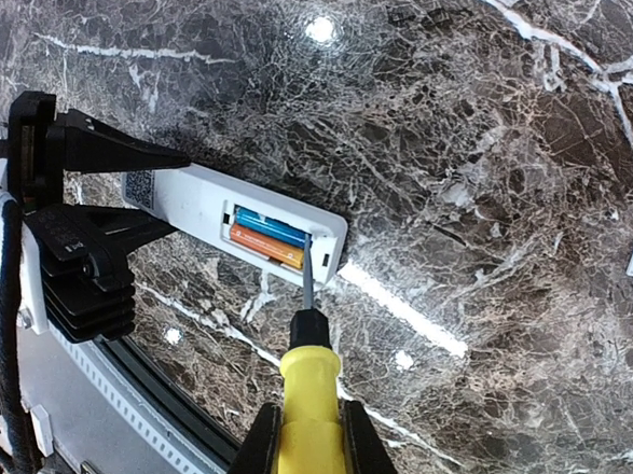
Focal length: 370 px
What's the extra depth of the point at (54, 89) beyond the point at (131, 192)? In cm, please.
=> 5.0
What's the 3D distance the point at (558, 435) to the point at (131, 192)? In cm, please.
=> 29.9
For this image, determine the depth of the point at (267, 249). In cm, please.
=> 18.1
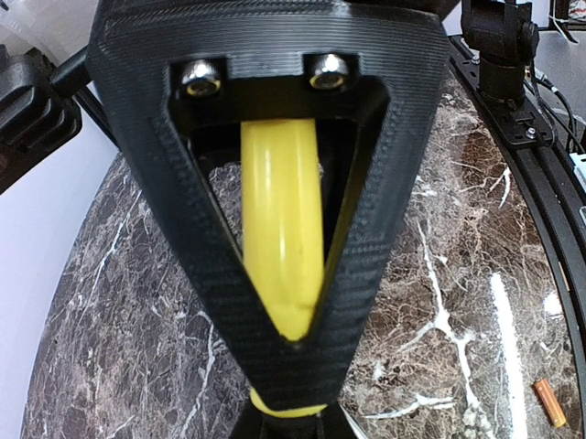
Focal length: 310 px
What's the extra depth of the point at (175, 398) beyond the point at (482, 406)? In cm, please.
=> 9.4
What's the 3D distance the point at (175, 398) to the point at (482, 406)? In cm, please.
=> 27.9
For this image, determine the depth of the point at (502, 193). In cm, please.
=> 26.6
